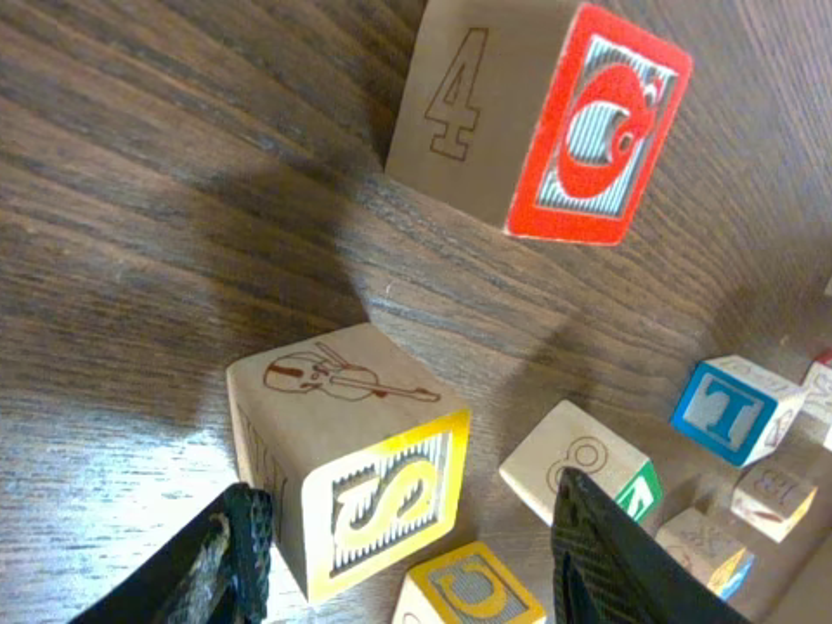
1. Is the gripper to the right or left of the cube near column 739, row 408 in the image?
left
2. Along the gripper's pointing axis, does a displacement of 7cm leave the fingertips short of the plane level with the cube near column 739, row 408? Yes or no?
yes
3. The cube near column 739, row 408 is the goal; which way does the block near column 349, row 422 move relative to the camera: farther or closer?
farther
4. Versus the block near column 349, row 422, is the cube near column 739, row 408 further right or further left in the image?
right
